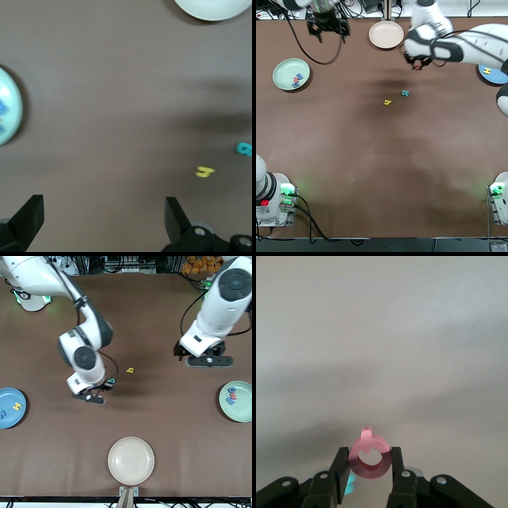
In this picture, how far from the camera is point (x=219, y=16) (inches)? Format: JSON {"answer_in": 17.0}
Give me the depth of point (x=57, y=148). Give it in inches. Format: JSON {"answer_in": 18.8}
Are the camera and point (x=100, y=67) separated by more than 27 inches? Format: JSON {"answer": false}
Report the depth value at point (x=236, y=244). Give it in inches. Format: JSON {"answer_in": 3.8}
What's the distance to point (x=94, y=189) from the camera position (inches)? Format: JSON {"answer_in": 19.5}
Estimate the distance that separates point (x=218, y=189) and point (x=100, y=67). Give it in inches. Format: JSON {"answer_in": 15.7}
